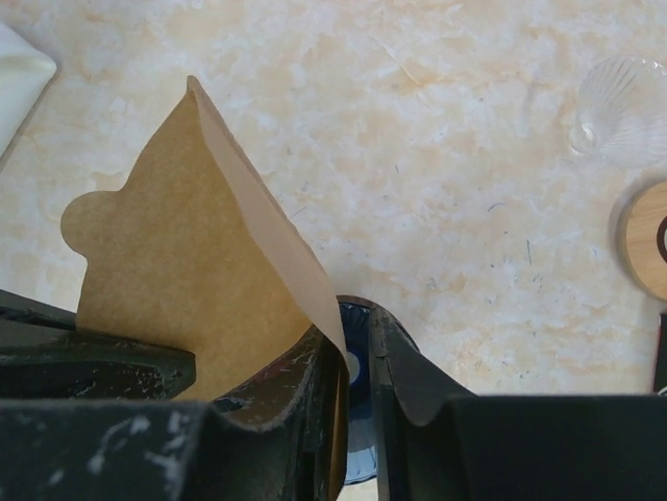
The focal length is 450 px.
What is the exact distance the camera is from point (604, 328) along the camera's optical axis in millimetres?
419

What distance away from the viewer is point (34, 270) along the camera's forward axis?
44.9 cm

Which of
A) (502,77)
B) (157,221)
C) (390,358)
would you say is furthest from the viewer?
(502,77)

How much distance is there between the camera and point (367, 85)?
17.66 inches

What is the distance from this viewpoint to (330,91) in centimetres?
45.0

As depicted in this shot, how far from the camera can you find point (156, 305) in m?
0.14

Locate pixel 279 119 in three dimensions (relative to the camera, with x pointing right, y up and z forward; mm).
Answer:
(-52, 129, 450)

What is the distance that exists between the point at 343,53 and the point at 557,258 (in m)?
0.29

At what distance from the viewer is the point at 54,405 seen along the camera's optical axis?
3.5 cm

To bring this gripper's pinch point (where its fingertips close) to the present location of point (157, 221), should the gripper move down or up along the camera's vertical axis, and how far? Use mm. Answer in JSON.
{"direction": "up", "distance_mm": 30}

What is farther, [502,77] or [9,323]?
[502,77]

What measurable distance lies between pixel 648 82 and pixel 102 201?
517mm

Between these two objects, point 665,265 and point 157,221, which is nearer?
point 157,221

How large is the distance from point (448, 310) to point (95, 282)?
349 millimetres

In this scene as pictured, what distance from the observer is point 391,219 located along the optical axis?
437mm

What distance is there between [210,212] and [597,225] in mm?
416

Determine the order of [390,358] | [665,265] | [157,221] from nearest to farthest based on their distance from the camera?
1. [390,358]
2. [157,221]
3. [665,265]

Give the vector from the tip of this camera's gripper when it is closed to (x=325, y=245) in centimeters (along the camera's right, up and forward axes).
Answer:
(-1.4, 2.6, 28.9)

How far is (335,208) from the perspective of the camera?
441 mm

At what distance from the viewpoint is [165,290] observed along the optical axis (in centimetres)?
14.2

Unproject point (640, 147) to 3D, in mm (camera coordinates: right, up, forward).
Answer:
(310, 104, 430)

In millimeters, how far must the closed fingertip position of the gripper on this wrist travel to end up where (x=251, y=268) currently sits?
37

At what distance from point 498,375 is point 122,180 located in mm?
410

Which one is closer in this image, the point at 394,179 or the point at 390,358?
the point at 390,358

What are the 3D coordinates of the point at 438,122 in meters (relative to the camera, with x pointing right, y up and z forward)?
(0.105, 0.127, 0.442)

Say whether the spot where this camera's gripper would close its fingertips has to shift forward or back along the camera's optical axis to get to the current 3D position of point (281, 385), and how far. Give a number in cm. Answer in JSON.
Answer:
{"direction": "back", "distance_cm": 6.5}

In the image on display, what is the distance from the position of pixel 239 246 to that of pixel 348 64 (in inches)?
14.14
